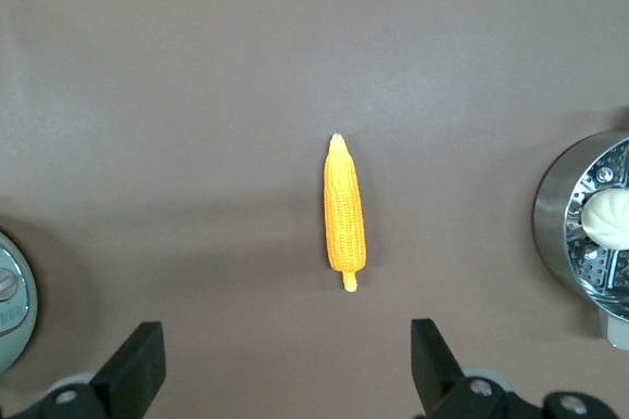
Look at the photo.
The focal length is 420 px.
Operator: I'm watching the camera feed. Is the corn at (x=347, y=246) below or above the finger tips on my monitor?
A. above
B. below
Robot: A
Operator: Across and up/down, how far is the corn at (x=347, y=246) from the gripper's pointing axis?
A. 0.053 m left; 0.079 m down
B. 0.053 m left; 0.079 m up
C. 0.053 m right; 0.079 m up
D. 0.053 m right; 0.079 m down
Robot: D
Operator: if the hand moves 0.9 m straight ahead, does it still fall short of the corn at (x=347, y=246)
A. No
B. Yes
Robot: A
